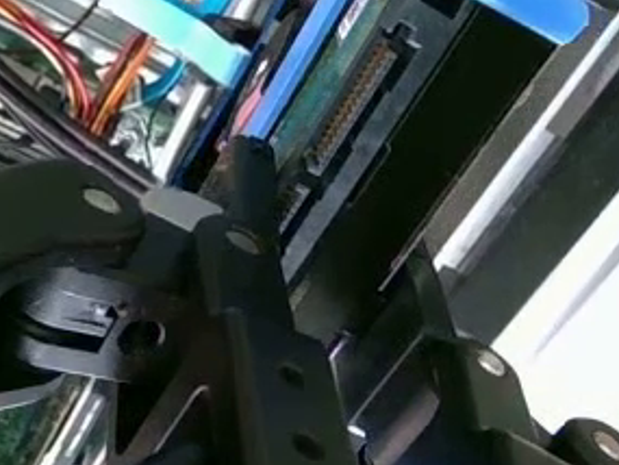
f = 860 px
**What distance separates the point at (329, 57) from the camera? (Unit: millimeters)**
That's 145 millimeters.

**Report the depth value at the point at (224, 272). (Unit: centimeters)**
11.1 centimeters.

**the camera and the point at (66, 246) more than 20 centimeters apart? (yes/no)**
no

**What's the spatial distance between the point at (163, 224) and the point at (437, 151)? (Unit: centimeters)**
Estimated: 4.4 centimeters.

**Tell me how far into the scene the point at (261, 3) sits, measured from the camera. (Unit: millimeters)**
220 millimeters or so.

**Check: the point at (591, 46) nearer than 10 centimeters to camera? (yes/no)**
no

